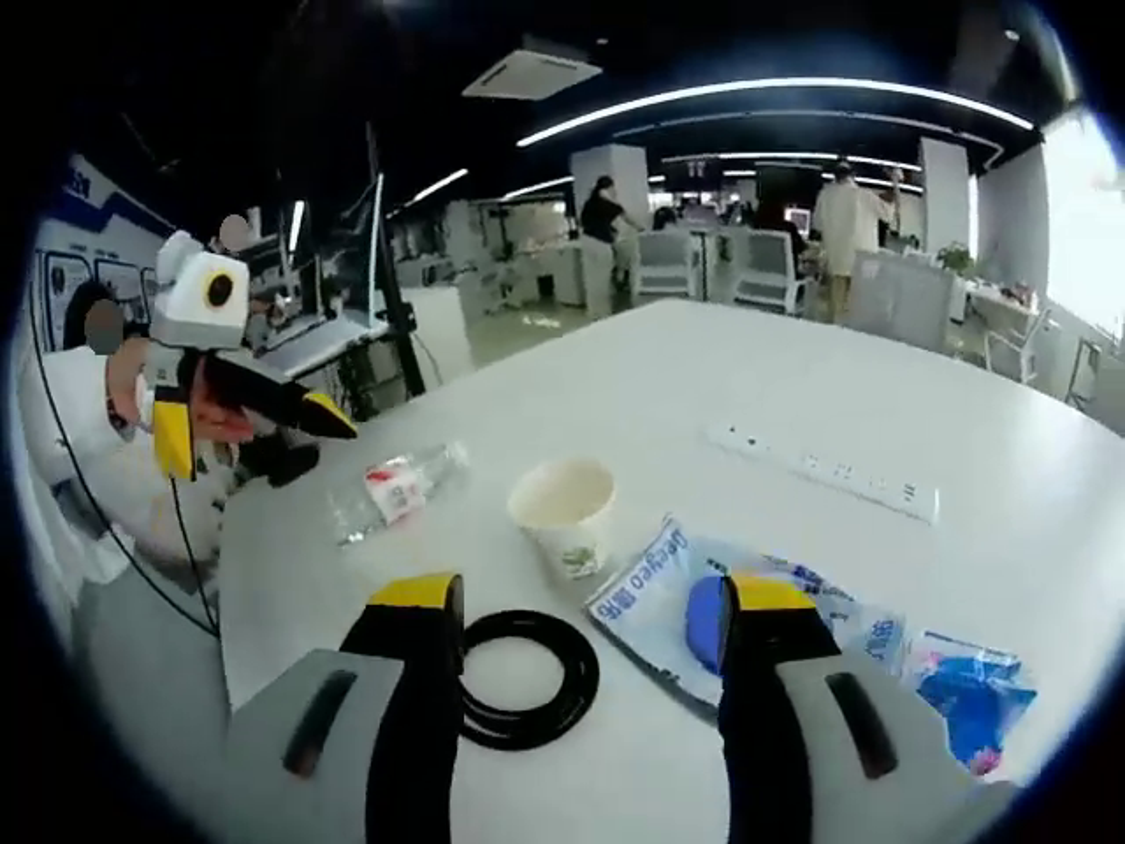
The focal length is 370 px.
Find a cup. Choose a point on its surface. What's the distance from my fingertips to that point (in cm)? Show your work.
Where the fingertips would meet: pixel (613, 561), depth ≈ 12.8 cm
Cup: pixel (559, 502), depth ≈ 27.1 cm
Ahead = object depth − fingertip depth = 27.1 − 12.8 = 14.3 cm
Right of the fingertips ≈ -2.8 cm
Down from the fingertips ≈ 1.3 cm
Total distance = √(ahead² + right² + down²) = √(14.3² + (-2.8)² + 1.3²) = 14.6 cm
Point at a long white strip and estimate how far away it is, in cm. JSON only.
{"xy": [651, 101], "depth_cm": 320.0}
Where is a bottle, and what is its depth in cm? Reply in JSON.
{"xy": [396, 487], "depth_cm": 32.1}
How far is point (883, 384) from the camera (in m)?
0.47
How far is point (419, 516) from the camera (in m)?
0.34
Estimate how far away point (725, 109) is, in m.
3.58
